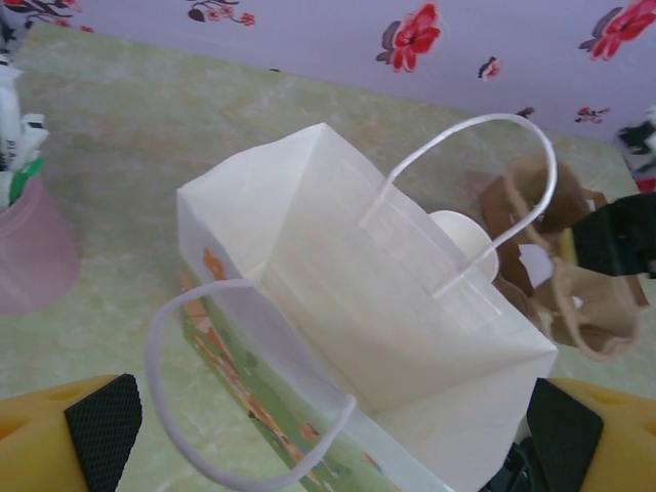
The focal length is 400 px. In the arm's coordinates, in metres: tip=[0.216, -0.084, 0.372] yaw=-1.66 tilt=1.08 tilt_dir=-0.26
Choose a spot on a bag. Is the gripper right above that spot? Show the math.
Bag: pixel (301, 233)
Going straight down, the gripper lands at: (225, 456)
Offset right in the image ≈ 0.033 m
Offset up in the image ≈ 0.177 m
Image right, in the arm's axes = (cos(yaw), sin(yaw)) = (cos(-1.66), sin(-1.66)) = (-0.089, -0.996)
Image up, in the arm's axes = (-sin(yaw), cos(yaw)) = (0.996, -0.089)
Move = offset right * image right + offset up * image up = 0.033 * (-0.089, -0.996) + 0.177 * (0.996, -0.089) = (0.173, -0.049) m
Target = tip + move = (0.216, -0.084) + (0.173, -0.049) = (0.389, -0.133) m
Distance to move = sqrt(0.173^2 + (-0.049)^2) = 0.180 m
Lined up (within 0.02 m)? 0.180 >= 0.02, so no
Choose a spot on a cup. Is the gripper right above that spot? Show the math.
Cup: pixel (39, 251)
Going straight down, the gripper lands at: (225, 456)
Offset right in the image ≈ -0.189 m
Offset up in the image ≈ 0.150 m
Image right, in the arm's axes = (cos(yaw), sin(yaw)) = (cos(-1.66), sin(-1.66)) = (-0.089, -0.996)
Image up, in the arm's axes = (-sin(yaw), cos(yaw)) = (0.996, -0.089)
Move = offset right * image right + offset up * image up = -0.189 * (-0.089, -0.996) + 0.150 * (0.996, -0.089) = (0.166, 0.175) m
Target = tip + move = (0.216, -0.084) + (0.166, 0.175) = (0.382, 0.091) m
Distance to move = sqrt(0.166^2 + 0.175^2) = 0.241 m
Lined up (within 0.02 m)? 0.241 >= 0.02, so no
